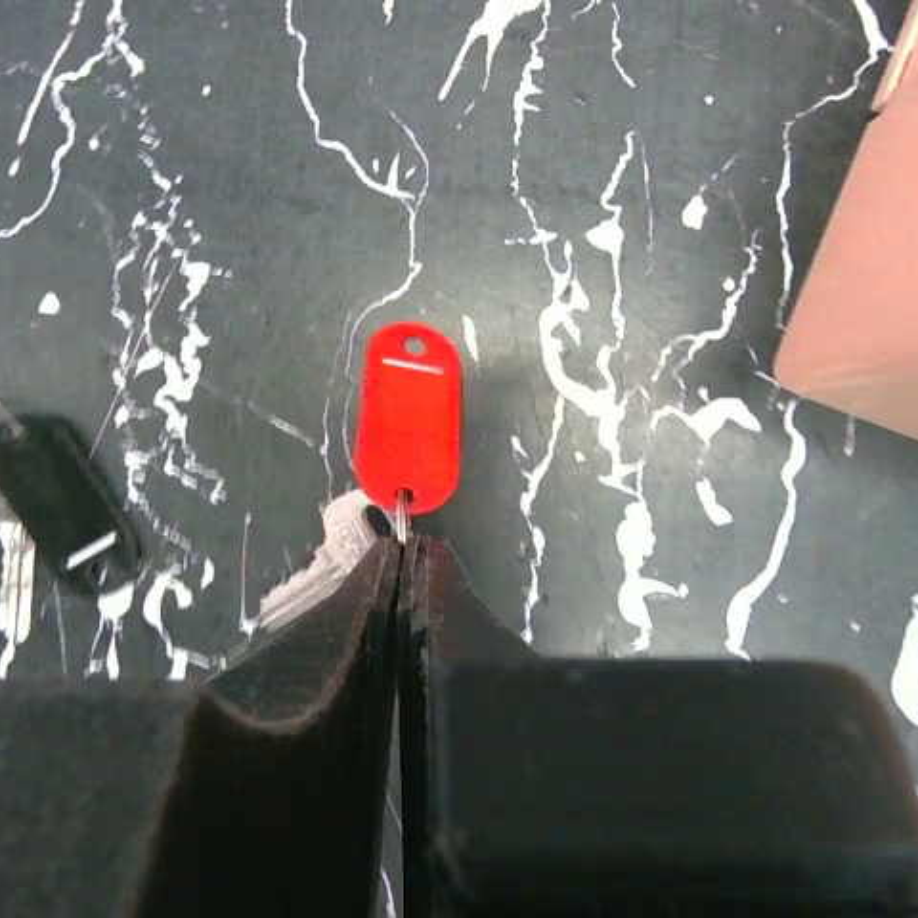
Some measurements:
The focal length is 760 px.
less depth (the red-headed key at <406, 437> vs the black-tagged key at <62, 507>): red-headed key
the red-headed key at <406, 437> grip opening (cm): 2.1
